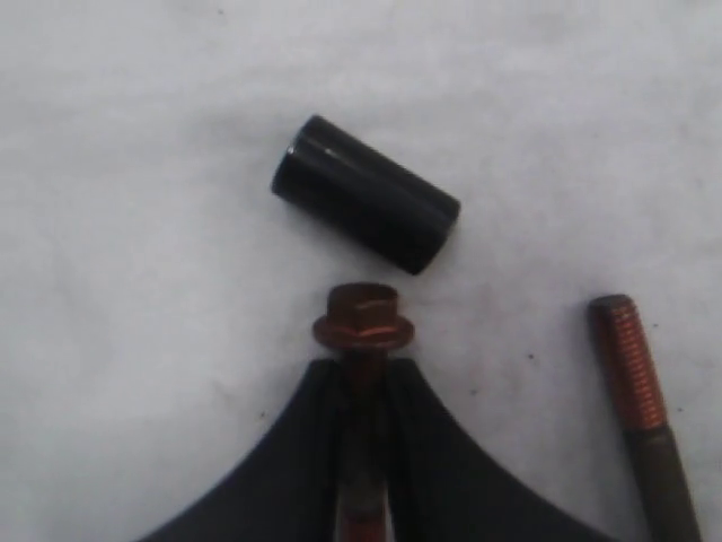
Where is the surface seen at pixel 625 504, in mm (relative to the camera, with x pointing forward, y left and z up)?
(124, -59, -57)

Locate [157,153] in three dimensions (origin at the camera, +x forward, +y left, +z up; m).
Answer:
(0.114, 0.042, 0.019)

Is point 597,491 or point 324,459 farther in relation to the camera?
point 597,491

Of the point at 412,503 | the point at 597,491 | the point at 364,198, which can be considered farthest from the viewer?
the point at 597,491

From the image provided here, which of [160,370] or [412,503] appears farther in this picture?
[160,370]

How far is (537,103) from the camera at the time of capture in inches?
4.44

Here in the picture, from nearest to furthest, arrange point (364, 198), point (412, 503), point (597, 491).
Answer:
point (412, 503) → point (364, 198) → point (597, 491)

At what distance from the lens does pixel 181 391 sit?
0.121 m

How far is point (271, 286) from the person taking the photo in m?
0.118

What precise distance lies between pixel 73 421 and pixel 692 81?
0.486ft

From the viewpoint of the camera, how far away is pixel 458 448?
8.1 centimetres

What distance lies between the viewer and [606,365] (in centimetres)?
11.5

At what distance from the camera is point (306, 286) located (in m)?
0.118

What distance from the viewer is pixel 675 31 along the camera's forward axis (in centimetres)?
11.1

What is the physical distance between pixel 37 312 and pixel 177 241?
3.4cm

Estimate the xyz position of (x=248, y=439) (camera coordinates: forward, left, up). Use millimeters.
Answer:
(122, 25, -42)

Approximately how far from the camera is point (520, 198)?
115mm

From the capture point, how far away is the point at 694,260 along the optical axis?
0.117 meters

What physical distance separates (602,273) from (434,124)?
1.87 inches

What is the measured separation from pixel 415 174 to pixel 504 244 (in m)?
0.024

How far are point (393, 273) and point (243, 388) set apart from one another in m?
0.041

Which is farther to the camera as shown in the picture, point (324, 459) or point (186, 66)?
point (186, 66)

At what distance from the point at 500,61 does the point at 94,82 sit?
82 mm
